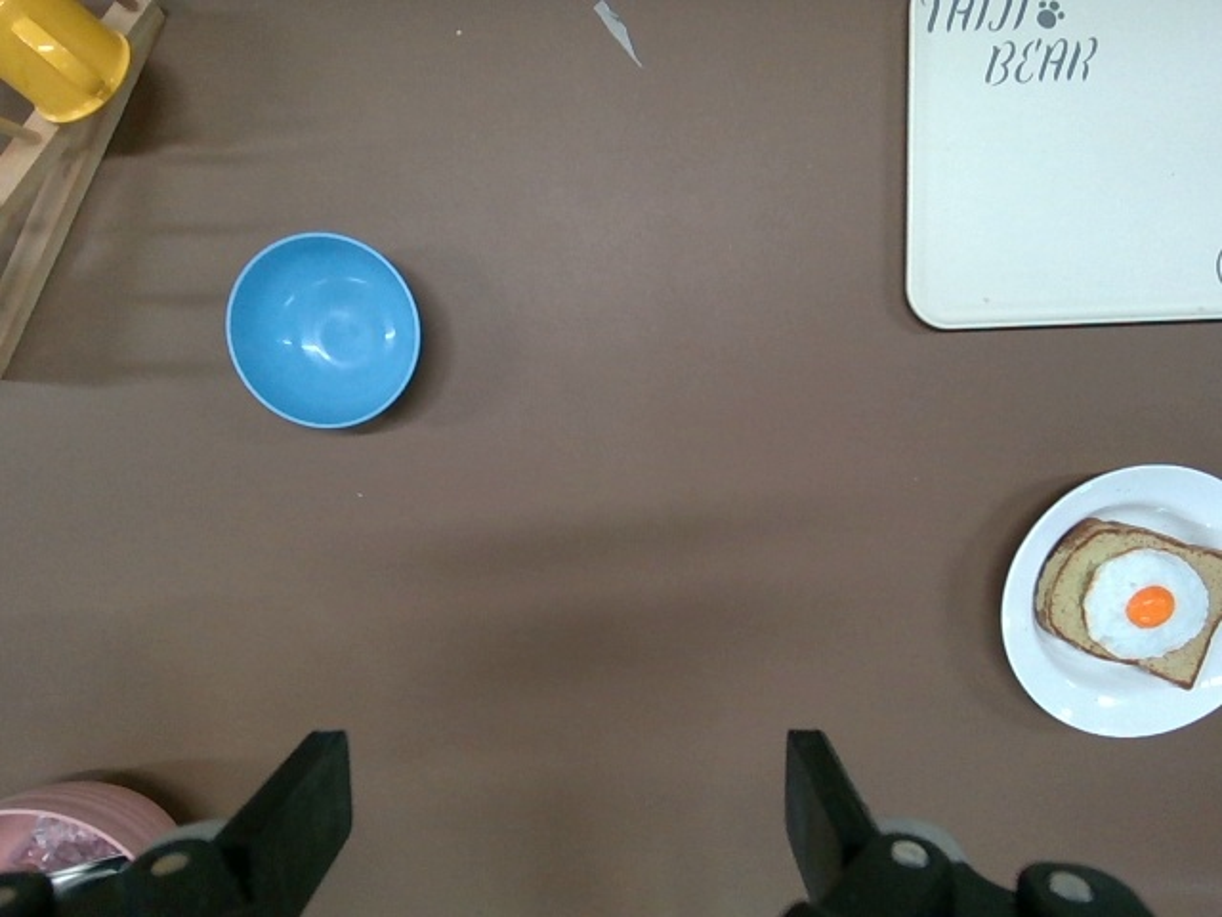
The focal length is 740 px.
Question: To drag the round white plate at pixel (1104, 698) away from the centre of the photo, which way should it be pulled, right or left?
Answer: Right.

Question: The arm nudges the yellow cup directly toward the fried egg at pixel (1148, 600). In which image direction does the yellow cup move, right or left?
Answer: Right.

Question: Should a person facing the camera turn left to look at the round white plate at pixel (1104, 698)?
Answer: Yes.

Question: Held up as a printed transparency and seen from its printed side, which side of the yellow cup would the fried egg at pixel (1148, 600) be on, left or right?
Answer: Right.

